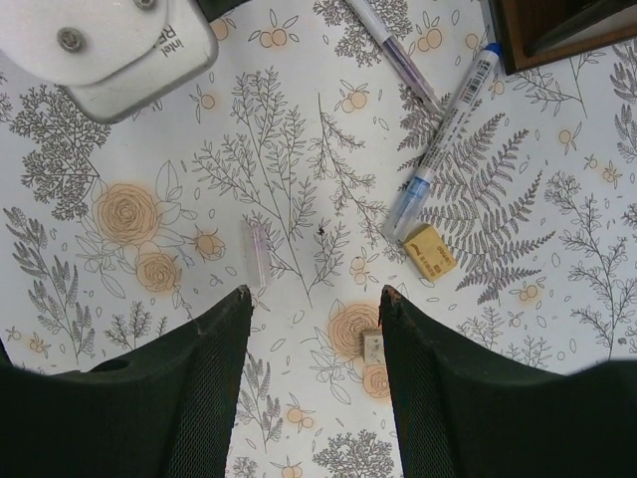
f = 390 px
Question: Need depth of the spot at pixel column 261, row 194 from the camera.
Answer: about 25cm

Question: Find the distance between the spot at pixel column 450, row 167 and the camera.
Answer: about 26cm

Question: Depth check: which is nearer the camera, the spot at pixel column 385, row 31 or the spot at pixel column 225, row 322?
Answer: the spot at pixel column 225, row 322

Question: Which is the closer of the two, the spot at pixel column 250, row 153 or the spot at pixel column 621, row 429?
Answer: the spot at pixel column 621, row 429

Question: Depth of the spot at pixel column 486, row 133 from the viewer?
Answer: about 25cm

